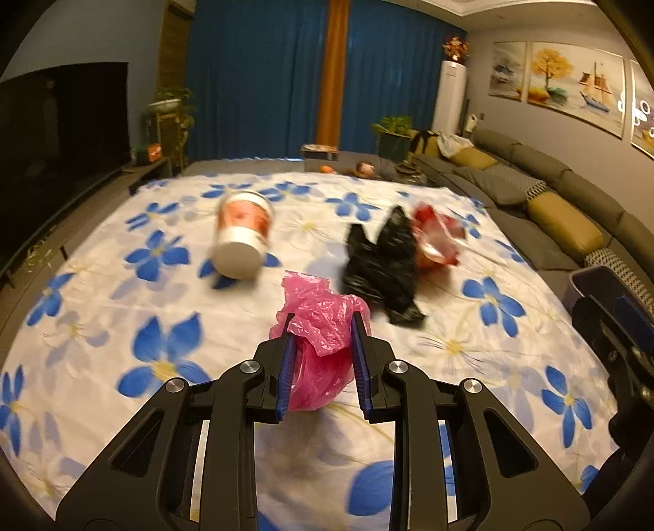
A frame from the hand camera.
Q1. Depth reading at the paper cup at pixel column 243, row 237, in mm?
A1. 223

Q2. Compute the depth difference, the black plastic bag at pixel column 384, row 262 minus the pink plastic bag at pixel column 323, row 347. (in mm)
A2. 137

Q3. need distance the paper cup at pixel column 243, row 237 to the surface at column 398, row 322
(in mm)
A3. 165

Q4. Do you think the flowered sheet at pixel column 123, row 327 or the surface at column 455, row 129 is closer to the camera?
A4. flowered sheet at pixel column 123, row 327

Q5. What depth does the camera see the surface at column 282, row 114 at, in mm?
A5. 2606

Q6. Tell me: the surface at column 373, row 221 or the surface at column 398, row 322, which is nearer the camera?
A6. surface at column 398, row 322

